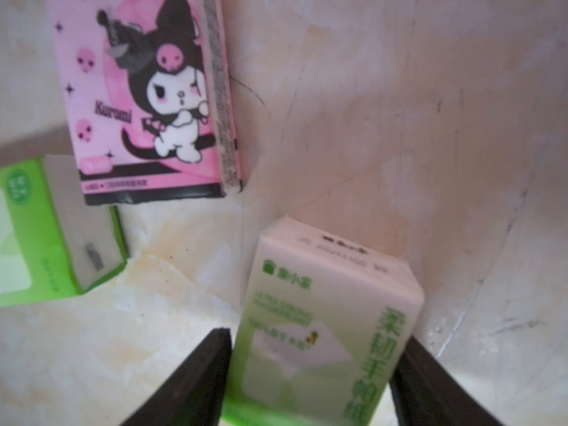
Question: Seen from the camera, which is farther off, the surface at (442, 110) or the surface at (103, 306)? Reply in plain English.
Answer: Of the surface at (442, 110) and the surface at (103, 306), the camera is farther from the surface at (103, 306).

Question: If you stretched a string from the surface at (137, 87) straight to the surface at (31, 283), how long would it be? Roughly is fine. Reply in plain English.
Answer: Measured in 3D, the distance from the surface at (137, 87) to the surface at (31, 283) is 3 inches.

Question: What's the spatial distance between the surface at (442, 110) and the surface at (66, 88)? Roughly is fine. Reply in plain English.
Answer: The surface at (442, 110) and the surface at (66, 88) are 5 inches apart.

